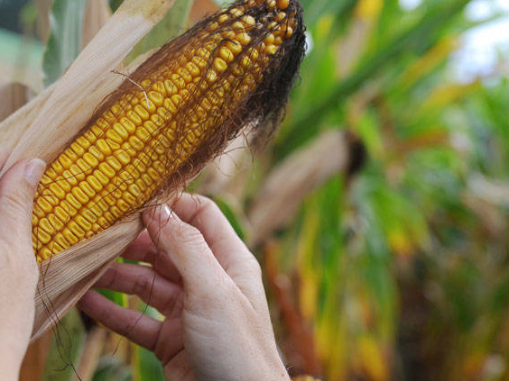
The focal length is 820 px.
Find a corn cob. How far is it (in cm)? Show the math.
Location: (173, 118)
Edges: (35, 237), (298, 7)
Span in the image = sqrt((298 - 35)**2 + (237 - 7)**2) = 349 px
True span ~ 15.5 cm
Distance from the camera = focal length * true span / span in the image = 820 * 15.5 / 349 = 36.4 cm
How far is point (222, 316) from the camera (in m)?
0.372
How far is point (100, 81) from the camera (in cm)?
36.7
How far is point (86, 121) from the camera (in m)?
0.371
